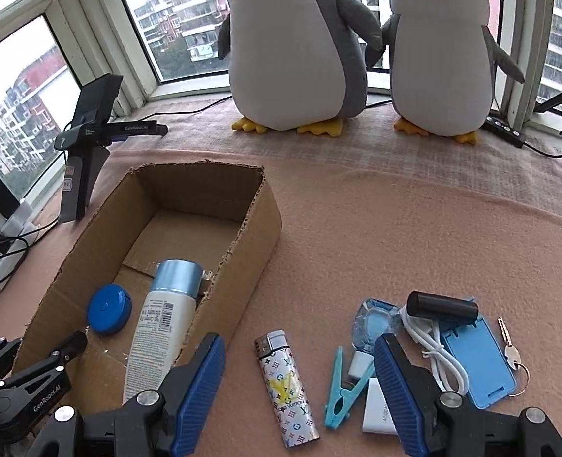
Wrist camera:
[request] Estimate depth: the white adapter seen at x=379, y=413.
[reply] 144 mm
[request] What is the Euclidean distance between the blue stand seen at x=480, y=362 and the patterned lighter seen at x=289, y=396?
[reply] 132 mm
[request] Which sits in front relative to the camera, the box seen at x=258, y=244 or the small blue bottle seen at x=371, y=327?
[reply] The small blue bottle
